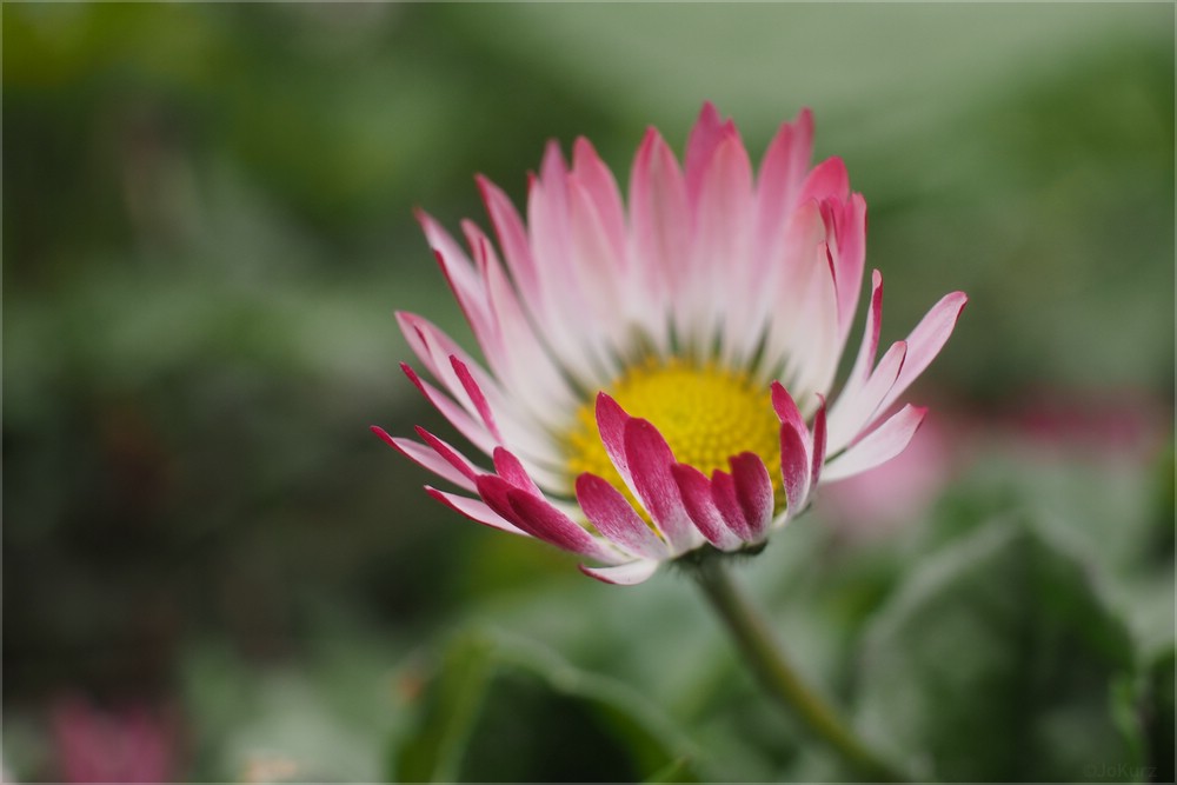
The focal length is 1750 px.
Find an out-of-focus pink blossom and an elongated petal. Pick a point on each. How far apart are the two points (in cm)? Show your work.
Out-of-focus pink blossom: at (893, 486), depth ≈ 12.6 cm
Elongated petal: at (658, 232), depth ≈ 7.2 cm
Gap across the image ≈ 2.3 cm
Depth gap = 12.6 - 7.2 = 5.4 cm
Straight-line distance = sqrt(gap across the image^2 + depth gap^2) = sqrt(2.3^2 + 5.4^2) = 5.9 cm
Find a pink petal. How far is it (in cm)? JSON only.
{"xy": [723, 246], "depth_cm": 7.1}
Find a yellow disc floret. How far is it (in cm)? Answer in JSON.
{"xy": [684, 418], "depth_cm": 7.4}
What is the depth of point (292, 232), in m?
0.146
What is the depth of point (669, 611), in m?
0.096
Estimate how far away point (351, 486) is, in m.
0.135
